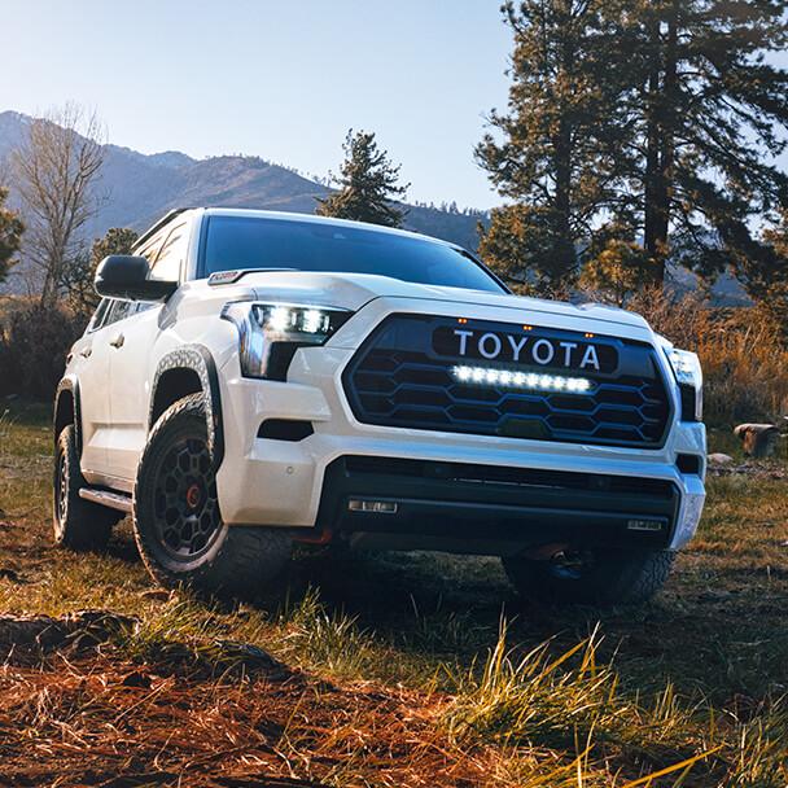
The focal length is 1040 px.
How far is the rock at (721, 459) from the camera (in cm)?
1170.3
